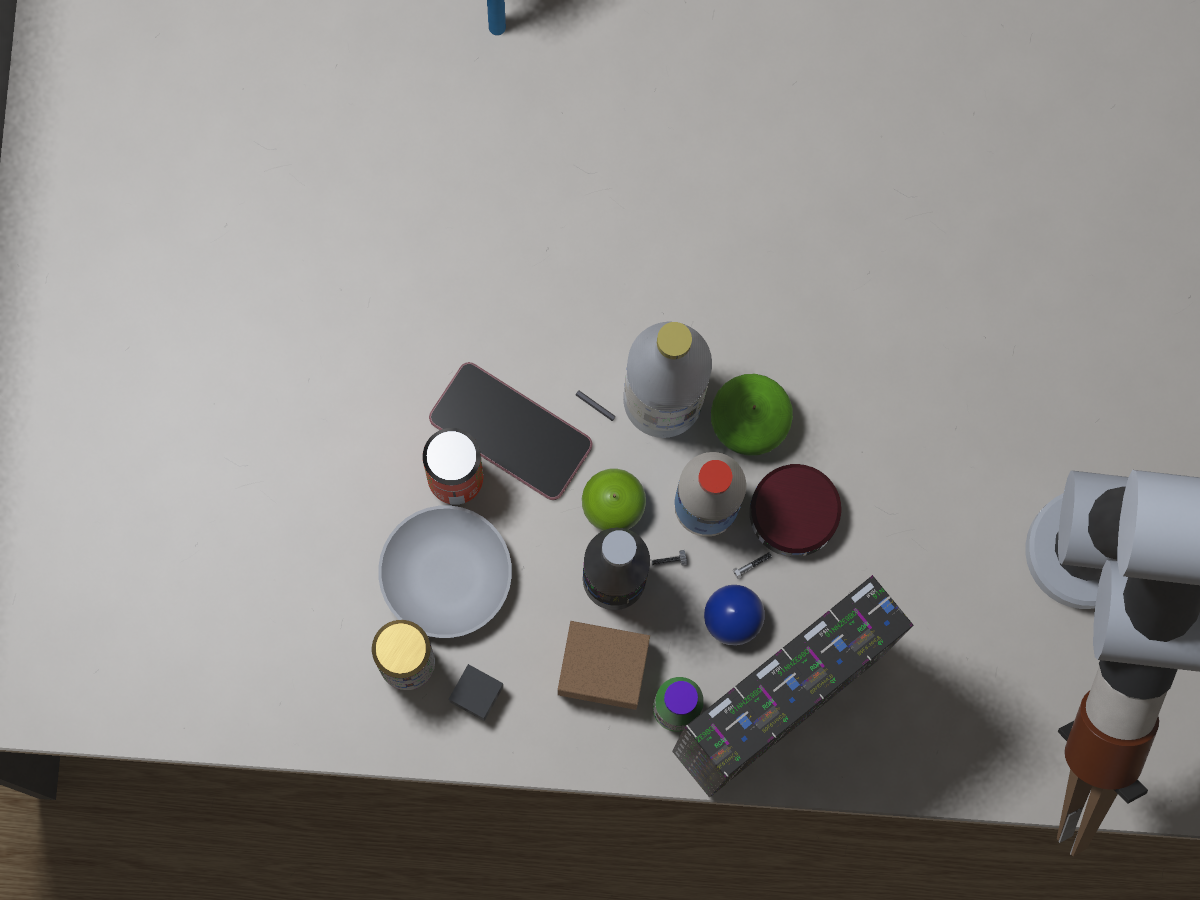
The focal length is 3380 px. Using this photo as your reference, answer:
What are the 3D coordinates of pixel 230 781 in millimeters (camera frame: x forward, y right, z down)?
(3916, -428, 384)

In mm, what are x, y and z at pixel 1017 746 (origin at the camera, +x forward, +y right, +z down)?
(3177, 392, 278)

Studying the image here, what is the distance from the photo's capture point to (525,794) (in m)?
3.919

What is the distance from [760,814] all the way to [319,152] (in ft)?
3.517

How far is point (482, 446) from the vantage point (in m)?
3.205

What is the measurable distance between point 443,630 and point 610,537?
26.5 centimetres

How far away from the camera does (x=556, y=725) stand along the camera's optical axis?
10.411ft

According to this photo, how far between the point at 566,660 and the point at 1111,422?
0.573 metres

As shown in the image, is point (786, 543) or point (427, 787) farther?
point (427, 787)

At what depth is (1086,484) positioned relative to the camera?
298.5cm

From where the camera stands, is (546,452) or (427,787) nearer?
(546,452)

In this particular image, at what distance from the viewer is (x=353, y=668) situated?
3179 mm

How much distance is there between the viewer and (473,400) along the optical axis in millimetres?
3212

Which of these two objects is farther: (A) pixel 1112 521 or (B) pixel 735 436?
(B) pixel 735 436

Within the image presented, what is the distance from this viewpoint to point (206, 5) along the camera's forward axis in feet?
10.753

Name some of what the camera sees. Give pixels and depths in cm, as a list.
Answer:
- ball (734, 614): 313.5 cm

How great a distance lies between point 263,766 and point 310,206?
0.538 meters

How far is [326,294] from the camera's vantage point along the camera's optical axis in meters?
3.235
